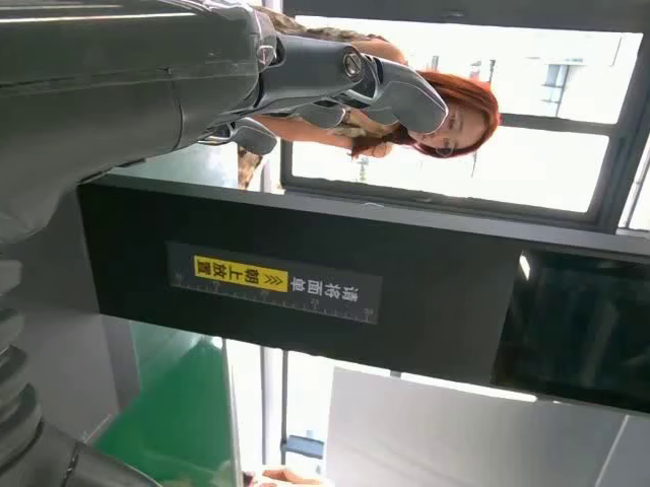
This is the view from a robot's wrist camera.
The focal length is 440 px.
Query: please estimate depth for pixel (637, 29)
(in cm)
Result: 254
Query: For this image, determine the depth of the person at (471, 120). (in cm)
Result: 126
Query: What is the distance between the camera and pixel (362, 304), in cm?
Result: 41
Query: checking depth order, pixel (394, 314) or pixel (554, 153) nearer the camera?
Result: pixel (394, 314)
Query: Along the viewing direction, how far away is pixel (532, 154), in cm?
Result: 297
Query: Tell me which of pixel (399, 344) and pixel (474, 177) sits nearer to the lens.
Result: pixel (399, 344)
Query: Pixel (474, 177) is how far from pixel (532, 154), in cm?
Result: 40
Query: What is the Euclidean distance between pixel (399, 344) and the person at (471, 120), in cm?
Result: 102
